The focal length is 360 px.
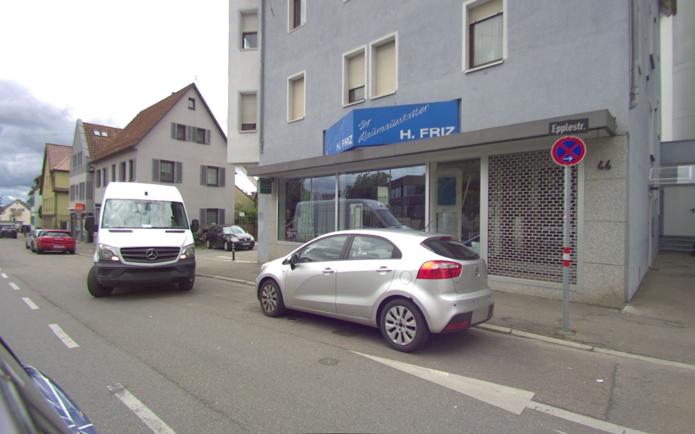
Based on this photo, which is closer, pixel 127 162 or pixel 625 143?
pixel 625 143

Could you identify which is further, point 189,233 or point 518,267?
point 189,233

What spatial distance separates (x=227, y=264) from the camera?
47.4ft

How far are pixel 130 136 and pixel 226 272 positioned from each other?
21776 mm

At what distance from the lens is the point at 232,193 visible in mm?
28704

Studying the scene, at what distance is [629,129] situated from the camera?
6149mm

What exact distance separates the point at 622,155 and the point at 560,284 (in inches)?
95.3

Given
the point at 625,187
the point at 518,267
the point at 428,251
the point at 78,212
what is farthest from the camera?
the point at 78,212

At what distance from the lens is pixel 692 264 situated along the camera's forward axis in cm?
1195

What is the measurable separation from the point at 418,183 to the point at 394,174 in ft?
3.29

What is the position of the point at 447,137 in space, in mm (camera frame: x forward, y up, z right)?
(7422, 1553, 2159)

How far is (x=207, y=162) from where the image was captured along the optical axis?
1072 inches

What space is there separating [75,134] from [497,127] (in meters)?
43.1

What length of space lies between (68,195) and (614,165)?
182 ft

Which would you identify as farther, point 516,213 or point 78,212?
point 78,212

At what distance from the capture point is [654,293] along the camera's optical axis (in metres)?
7.32

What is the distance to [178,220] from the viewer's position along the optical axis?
31.7 feet

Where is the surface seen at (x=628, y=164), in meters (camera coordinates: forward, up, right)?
(6.07, 0.85, 4.82)

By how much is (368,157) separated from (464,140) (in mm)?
2436

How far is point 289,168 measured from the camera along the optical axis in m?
10.9

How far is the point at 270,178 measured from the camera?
13.0 metres

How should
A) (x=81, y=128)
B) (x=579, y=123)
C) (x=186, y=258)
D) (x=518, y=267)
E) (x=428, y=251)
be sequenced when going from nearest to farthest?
1. (x=428, y=251)
2. (x=579, y=123)
3. (x=518, y=267)
4. (x=186, y=258)
5. (x=81, y=128)

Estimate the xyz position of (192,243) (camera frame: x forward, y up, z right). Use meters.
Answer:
(8.13, -0.61, -3.38)
